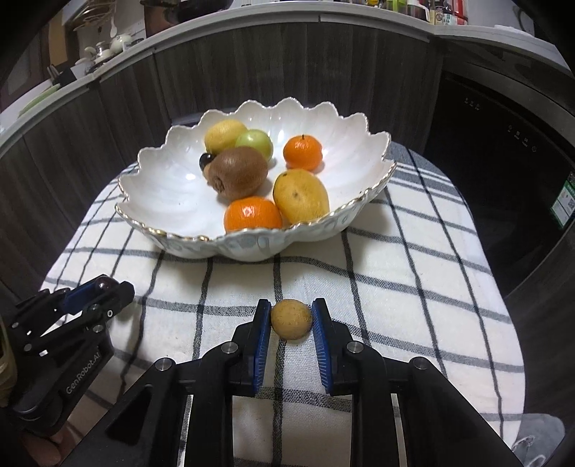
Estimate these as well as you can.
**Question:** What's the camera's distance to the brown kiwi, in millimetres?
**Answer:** roughly 193mm

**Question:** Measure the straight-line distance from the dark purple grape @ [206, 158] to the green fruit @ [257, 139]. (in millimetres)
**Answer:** roughly 72mm

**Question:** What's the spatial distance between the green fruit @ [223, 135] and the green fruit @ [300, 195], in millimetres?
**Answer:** roughly 164mm

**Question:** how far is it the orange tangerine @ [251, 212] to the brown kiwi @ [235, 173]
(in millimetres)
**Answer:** roughly 59mm

